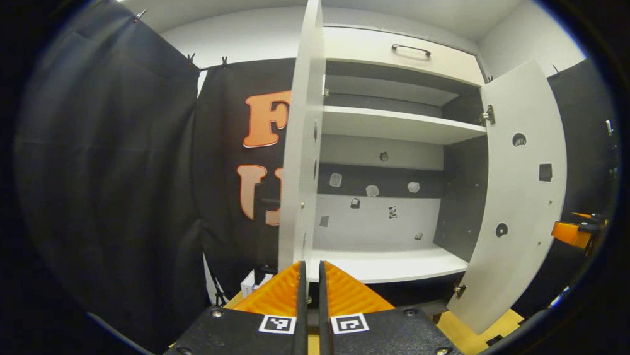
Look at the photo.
In this image, the depth of the surface at (x=365, y=304) is roughly 82 millimeters.
The distance between the lens and the shoe cabinet at (x=397, y=125) is 442 millimeters.
Going straight from the surface at (x=365, y=304) to the shoe cabinet at (x=397, y=125) covers 453 millimeters.
